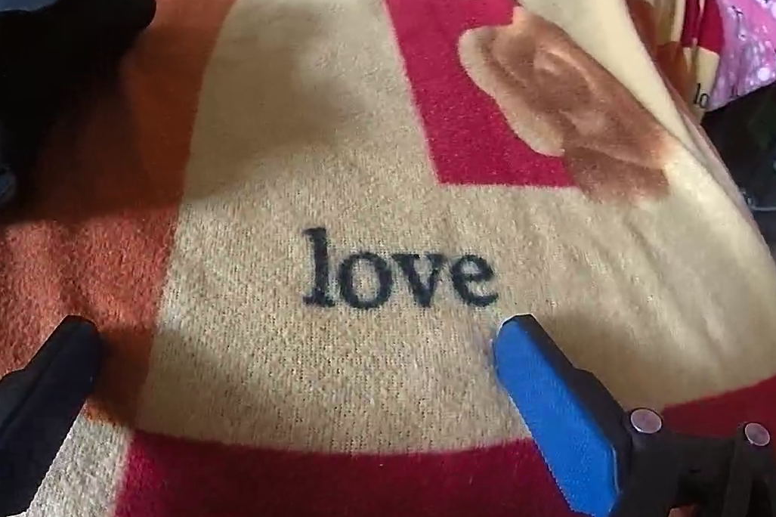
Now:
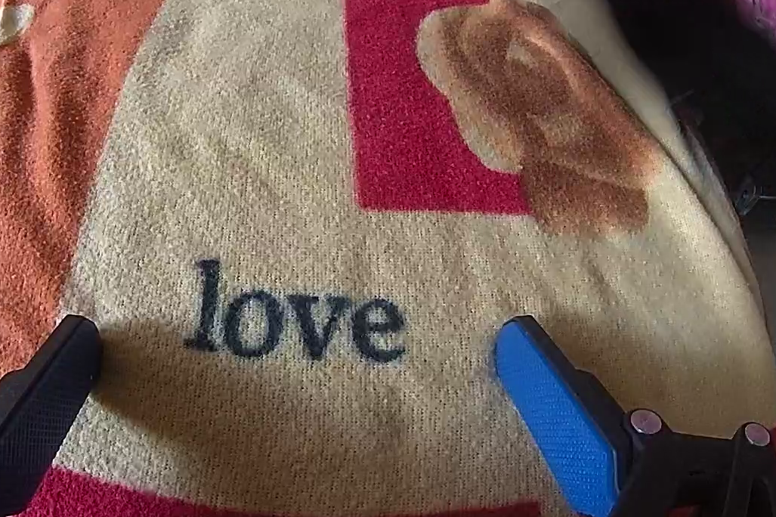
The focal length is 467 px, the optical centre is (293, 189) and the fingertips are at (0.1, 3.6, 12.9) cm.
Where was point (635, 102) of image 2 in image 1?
[645, 101]
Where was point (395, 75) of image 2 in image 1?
[447, 80]
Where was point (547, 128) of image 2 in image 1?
[577, 121]
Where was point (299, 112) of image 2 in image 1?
[372, 108]
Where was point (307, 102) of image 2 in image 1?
[378, 100]
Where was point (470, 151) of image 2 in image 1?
[520, 138]
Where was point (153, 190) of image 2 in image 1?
[251, 172]
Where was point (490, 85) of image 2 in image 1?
[526, 88]
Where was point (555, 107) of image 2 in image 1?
[581, 105]
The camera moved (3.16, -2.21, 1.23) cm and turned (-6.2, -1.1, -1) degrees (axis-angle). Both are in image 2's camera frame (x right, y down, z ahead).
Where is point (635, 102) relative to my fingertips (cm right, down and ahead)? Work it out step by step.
Same point in image 1: (645, 101)
Lens distortion: too large to triangulate
Depth: about 15.5 cm
Right of the camera: about 14.4 cm
Down from the camera: about -3.7 cm
Offset = (right, down, depth) - fingertips = (14.4, -3.7, 15.5) - (0.1, 3.6, 12.9) = (14.3, -7.3, 2.6) cm
Between the fingers? no
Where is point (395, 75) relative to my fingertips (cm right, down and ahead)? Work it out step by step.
Same point in image 1: (447, 80)
Lens distortion: too large to triangulate
Depth: about 16.5 cm
Right of the camera: about 3.7 cm
Down from the camera: about -4.2 cm
Offset = (right, down, depth) - fingertips = (3.7, -4.2, 16.5) - (0.1, 3.6, 12.9) = (3.6, -7.8, 3.6) cm
Between the fingers? no
